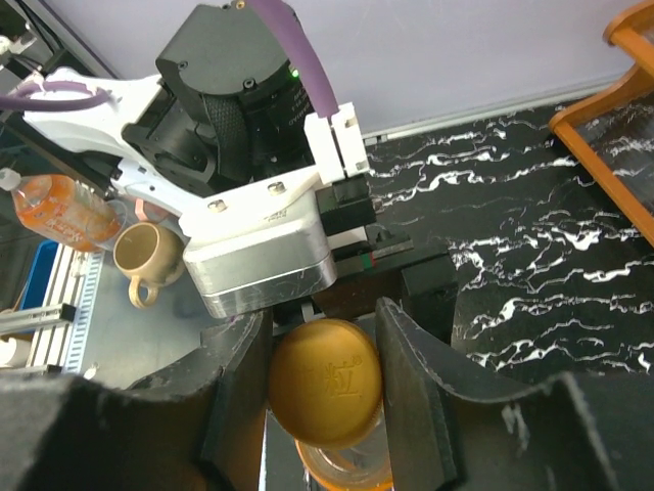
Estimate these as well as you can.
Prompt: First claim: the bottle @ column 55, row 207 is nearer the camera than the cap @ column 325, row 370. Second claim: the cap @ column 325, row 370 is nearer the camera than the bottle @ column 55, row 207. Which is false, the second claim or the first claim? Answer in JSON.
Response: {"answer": "the first claim"}

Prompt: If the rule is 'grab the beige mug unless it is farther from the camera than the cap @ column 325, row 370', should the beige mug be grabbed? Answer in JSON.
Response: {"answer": "no"}

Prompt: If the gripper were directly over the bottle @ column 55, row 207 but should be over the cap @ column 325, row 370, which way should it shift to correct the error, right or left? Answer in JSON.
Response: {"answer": "right"}

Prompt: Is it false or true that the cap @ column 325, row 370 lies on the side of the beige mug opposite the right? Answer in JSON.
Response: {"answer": "false"}

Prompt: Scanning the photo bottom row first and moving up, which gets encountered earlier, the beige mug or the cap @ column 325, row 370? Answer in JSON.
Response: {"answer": "the cap"}

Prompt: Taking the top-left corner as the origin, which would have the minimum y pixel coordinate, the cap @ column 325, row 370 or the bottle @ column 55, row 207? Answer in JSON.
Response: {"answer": "the bottle"}

